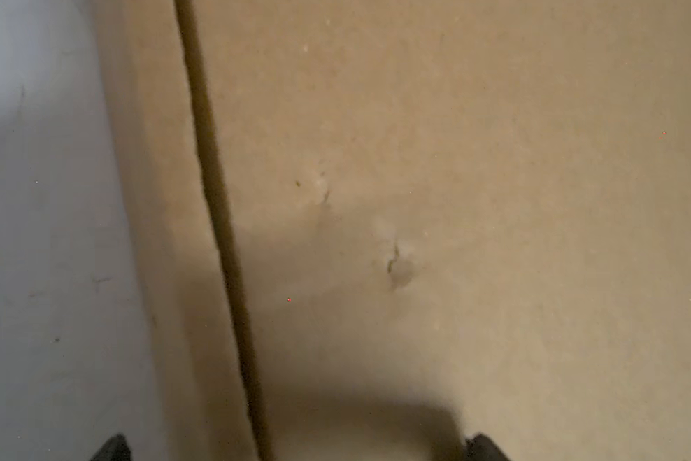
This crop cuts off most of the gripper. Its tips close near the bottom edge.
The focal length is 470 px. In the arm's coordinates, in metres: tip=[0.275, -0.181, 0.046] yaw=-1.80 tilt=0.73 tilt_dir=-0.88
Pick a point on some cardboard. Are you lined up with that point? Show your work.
Cardboard: at (447, 4)
Where the gripper would land if lowered straight down: (294, 456)
Offset right in the image ≈ 0.028 m
Offset up in the image ≈ 0.087 m
Image right, in the arm's axes = (cos(yaw), sin(yaw)) = (cos(-1.80), sin(-1.80)) = (-0.227, -0.974)
Image up, in the arm's axes = (-sin(yaw), cos(yaw)) = (0.974, -0.227)
Move = offset right * image right + offset up * image up = 0.028 * (-0.227, -0.974) + 0.087 * (0.974, -0.227) = (0.078, -0.047) m
Target = tip + move = (0.275, -0.181) + (0.078, -0.047) = (0.353, -0.228) m
Distance to move = sqrt(0.078^2 + (-0.047)^2) = 0.091 m
Lined up (within 0.02 m)? 0.091 >= 0.02, so no
